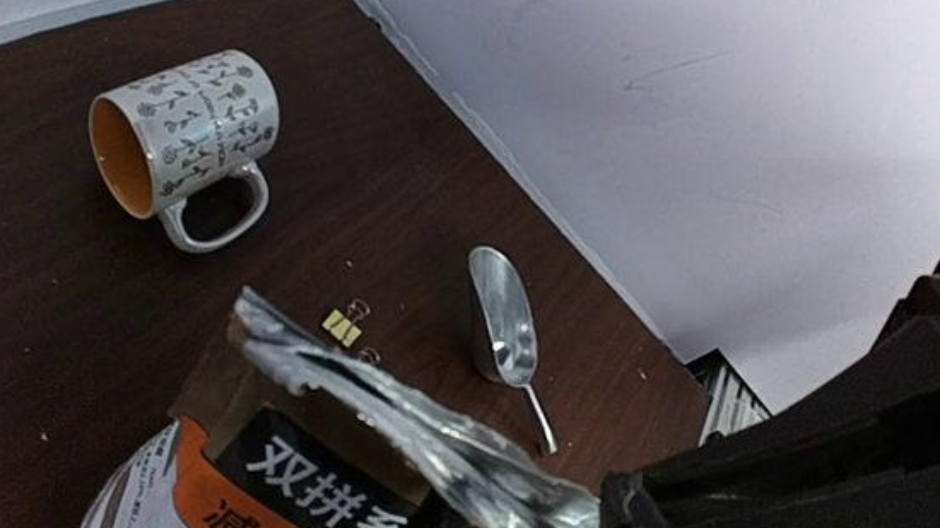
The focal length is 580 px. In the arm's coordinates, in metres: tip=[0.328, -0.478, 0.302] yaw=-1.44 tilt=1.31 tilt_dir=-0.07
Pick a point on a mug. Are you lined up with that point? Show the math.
Mug: at (178, 130)
Spot straight below the gripper: (533, 500)
Gap right in the image: about -0.131 m
Gap up in the image: about 0.221 m
Image right, in the arm's axes = (cos(yaw), sin(yaw)) = (cos(-1.44), sin(-1.44)) = (0.130, -0.991)
Image up, in the arm's axes = (-sin(yaw), cos(yaw)) = (0.991, 0.130)
Move = gap right * image right + gap up * image up = -0.131 * (0.130, -0.991) + 0.221 * (0.991, 0.130) = (0.202, 0.159) m
Target = tip + move = (0.328, -0.478) + (0.202, 0.159) = (0.530, -0.319) m
Distance to move = sqrt(0.202^2 + 0.159^2) = 0.257 m
Lined up (within 0.02 m)? 0.257 >= 0.02, so no
